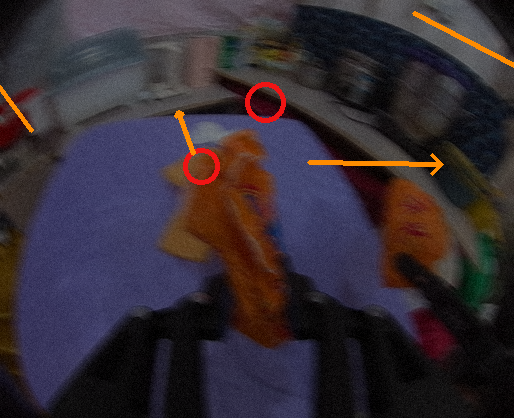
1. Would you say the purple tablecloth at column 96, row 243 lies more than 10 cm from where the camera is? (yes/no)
Yes.
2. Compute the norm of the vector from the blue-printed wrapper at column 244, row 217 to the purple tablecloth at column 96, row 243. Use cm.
Looks like 26.3 cm.
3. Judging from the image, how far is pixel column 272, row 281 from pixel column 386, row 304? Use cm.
Roughly 28.1 cm in a straight line.
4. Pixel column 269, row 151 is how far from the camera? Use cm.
Somewhere near 42.1 cm.
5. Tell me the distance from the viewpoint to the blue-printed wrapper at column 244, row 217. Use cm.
Looks like 8.2 cm.
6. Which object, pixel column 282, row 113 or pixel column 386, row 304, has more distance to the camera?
Looks like pixel column 282, row 113.
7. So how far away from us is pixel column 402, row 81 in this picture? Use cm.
Pixel column 402, row 81 sits about 44.3 cm away.
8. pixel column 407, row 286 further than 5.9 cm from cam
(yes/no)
Yes.
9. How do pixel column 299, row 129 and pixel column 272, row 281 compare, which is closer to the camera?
Pixel column 272, row 281 is closest.
